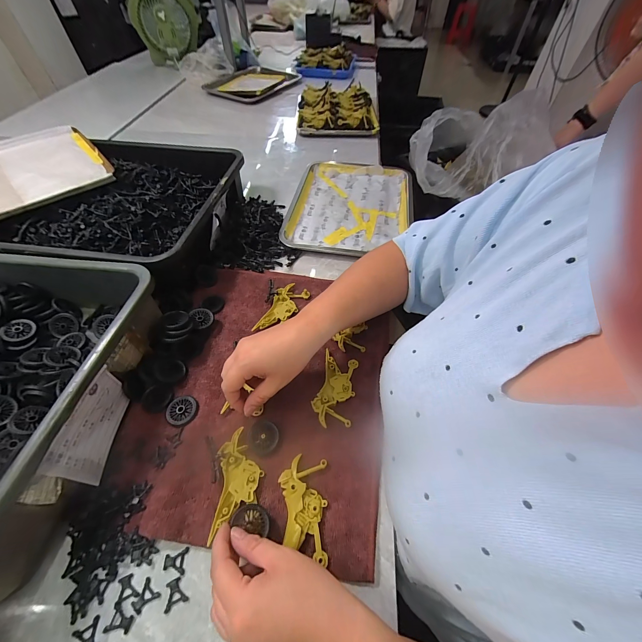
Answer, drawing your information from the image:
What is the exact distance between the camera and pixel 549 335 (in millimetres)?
181

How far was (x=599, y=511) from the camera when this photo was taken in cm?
13.9

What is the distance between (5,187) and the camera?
20.69 inches

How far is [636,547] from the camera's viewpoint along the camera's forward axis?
12.6 cm

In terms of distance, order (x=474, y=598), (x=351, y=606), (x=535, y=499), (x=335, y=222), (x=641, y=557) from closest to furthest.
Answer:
1. (x=641, y=557)
2. (x=535, y=499)
3. (x=474, y=598)
4. (x=351, y=606)
5. (x=335, y=222)

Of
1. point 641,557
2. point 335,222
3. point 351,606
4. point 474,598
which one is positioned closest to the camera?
point 641,557

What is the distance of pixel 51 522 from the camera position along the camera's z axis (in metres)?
0.276

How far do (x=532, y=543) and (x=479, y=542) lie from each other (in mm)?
33

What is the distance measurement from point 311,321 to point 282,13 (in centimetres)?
279.7

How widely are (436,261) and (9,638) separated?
540 mm

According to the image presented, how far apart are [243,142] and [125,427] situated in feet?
2.908

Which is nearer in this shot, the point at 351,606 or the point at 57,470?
the point at 351,606

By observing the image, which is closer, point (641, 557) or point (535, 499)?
point (641, 557)

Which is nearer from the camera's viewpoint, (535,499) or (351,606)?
(535,499)

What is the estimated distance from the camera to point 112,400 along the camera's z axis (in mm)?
330

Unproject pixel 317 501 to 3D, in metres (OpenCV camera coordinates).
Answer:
(-0.003, 0.190, 0.295)

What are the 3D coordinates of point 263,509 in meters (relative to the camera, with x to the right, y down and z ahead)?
(-0.058, 0.191, 0.284)

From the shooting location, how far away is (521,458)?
17.4 cm

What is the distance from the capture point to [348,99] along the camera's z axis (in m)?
0.916

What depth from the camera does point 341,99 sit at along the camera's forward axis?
914 mm

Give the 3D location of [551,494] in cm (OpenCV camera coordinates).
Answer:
(12.8, 9.7, 15.7)

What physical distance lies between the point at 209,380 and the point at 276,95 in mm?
1187

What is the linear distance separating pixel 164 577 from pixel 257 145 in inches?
40.06
